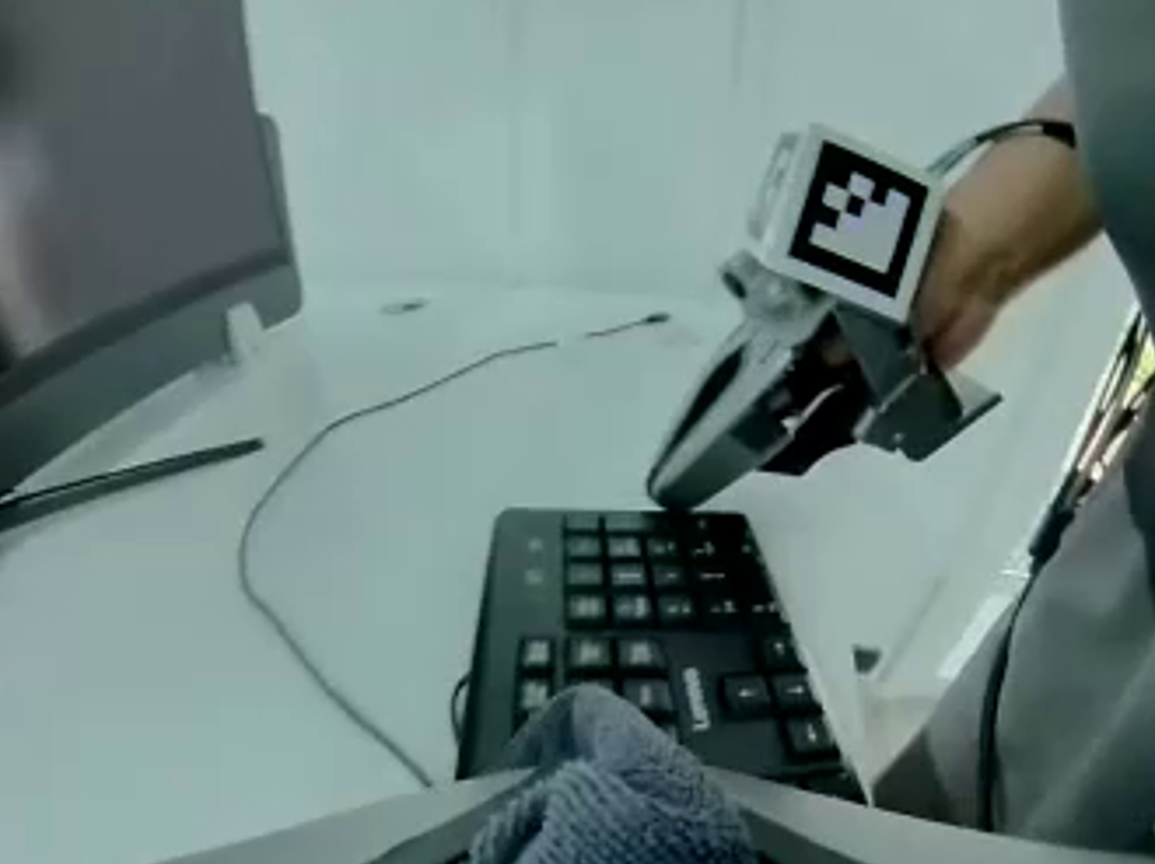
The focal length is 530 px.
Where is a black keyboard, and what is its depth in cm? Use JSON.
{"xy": [659, 610], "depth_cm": 21.7}
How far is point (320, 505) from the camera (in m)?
0.304
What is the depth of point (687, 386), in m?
0.447
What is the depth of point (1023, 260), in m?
0.197
